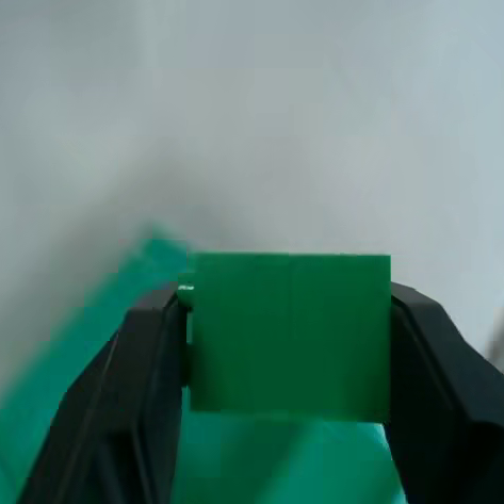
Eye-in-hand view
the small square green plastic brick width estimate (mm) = 38
